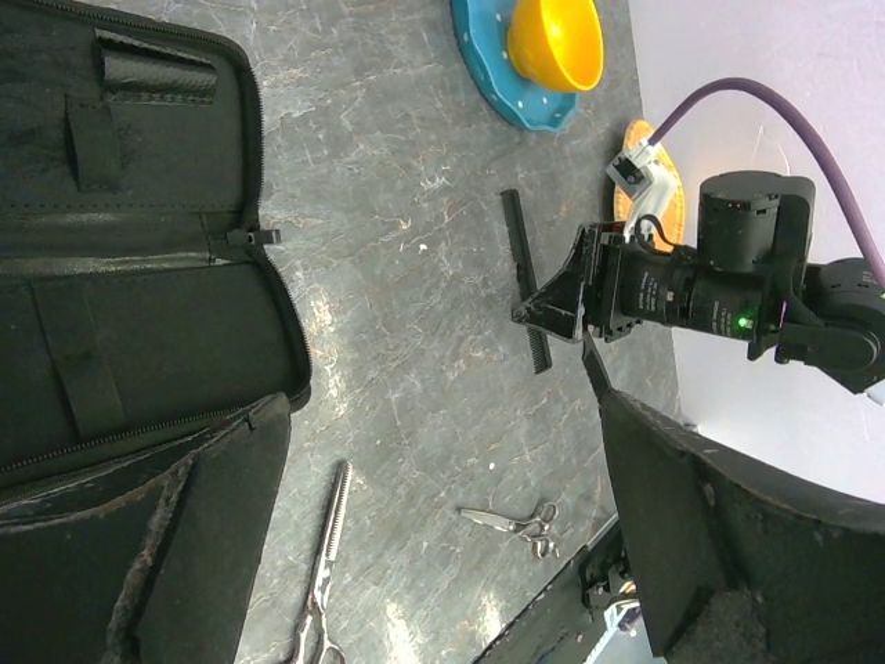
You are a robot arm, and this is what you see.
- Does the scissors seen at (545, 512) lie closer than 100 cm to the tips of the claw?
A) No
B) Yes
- B) Yes
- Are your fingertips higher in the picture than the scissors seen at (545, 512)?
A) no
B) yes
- B) yes
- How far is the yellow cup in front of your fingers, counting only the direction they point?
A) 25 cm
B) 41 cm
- B) 41 cm
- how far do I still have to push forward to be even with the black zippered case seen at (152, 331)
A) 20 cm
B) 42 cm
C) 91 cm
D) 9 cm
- D) 9 cm
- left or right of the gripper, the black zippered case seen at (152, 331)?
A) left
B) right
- A) left
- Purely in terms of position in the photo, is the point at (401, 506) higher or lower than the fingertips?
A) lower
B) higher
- A) lower
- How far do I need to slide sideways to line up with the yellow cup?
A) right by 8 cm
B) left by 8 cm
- A) right by 8 cm
